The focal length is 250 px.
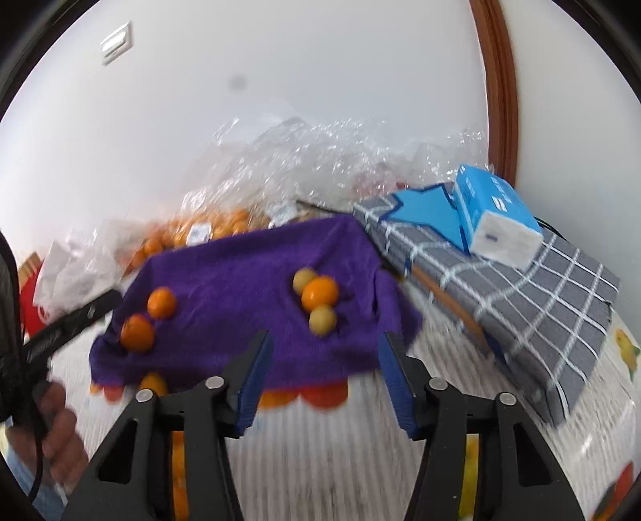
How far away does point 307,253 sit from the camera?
311 millimetres

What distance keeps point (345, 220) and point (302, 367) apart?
203mm

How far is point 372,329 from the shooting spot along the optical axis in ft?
0.644

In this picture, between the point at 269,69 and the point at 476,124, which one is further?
the point at 476,124

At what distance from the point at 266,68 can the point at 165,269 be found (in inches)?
15.42

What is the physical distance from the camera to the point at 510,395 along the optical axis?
6.1cm

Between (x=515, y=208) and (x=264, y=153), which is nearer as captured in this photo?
(x=515, y=208)

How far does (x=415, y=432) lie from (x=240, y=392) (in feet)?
0.192

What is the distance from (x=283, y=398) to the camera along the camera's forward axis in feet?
0.582

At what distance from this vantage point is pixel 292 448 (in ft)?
0.468

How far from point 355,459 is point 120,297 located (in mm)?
224

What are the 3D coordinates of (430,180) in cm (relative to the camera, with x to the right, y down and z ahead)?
(19.2, -16.9, 39.9)

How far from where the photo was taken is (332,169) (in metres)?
0.408

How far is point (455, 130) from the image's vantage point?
1.361ft

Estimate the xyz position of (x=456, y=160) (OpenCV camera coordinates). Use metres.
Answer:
(0.261, -0.225, 0.406)

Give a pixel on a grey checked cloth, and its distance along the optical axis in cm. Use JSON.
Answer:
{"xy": [521, 297], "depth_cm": 18.6}

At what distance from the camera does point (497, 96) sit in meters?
0.331

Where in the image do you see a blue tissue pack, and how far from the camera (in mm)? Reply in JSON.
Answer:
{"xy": [497, 212], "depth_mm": 200}

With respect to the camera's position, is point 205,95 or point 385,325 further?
point 205,95
